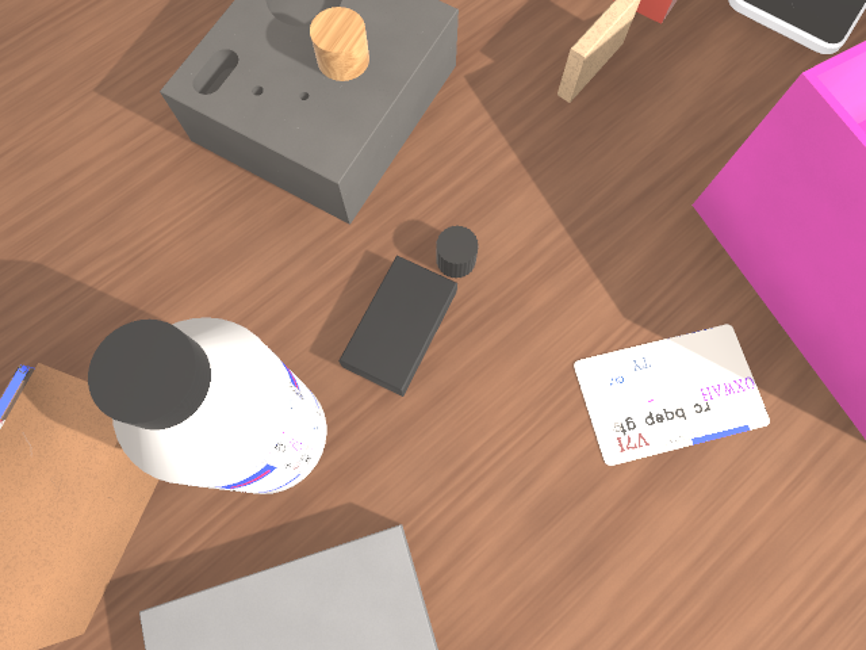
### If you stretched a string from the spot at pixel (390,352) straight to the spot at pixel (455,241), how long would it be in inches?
2.6 in.

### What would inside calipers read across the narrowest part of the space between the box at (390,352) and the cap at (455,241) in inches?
0.2 in.

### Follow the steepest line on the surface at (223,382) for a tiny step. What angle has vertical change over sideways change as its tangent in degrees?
60°.

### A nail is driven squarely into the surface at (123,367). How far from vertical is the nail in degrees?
0°.

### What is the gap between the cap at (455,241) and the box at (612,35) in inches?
4.3 in.

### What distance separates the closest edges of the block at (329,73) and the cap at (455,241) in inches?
2.0 in.

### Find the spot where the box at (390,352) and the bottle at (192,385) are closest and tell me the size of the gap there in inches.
0.8 in.

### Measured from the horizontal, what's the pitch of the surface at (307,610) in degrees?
0°.

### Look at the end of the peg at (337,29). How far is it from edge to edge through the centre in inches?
1.1 in.

